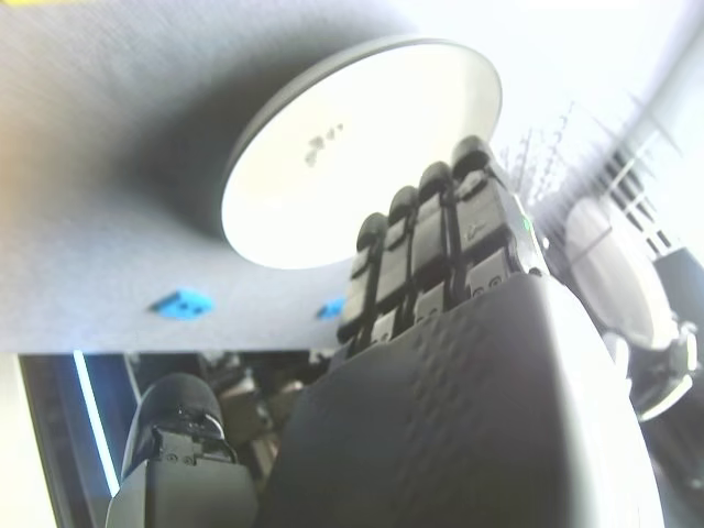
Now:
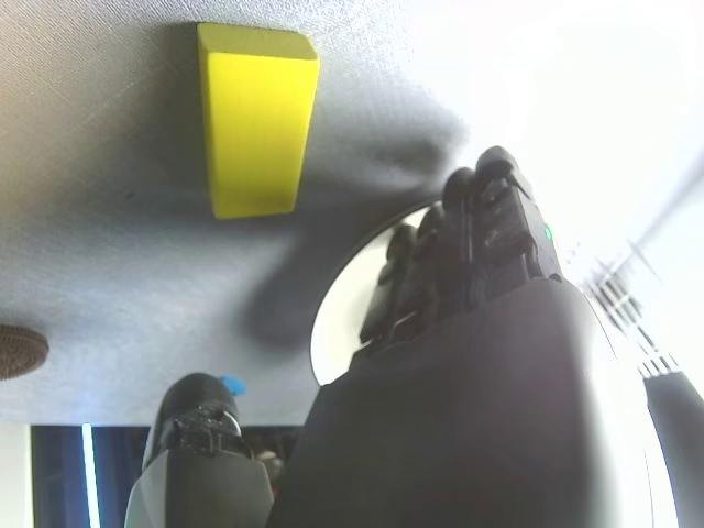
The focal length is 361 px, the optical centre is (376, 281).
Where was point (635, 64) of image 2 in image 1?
out of view
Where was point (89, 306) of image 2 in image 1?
out of view
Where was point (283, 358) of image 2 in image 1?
[226, 259]
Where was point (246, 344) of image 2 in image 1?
[167, 240]
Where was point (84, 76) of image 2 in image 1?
out of view
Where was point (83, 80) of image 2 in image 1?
out of view
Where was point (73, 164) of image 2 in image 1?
out of view
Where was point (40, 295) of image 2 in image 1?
out of view
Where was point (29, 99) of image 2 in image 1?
out of view
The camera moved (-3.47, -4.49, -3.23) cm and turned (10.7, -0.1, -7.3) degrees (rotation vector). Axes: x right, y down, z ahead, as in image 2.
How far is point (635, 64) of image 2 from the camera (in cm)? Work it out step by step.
Same point in image 1: out of view, so can't triangulate
Depth by eye ≈ 17.4 cm
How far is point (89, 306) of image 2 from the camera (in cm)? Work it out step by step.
Same point in image 1: out of view, so can't triangulate
Depth by eye ≈ 16.7 cm
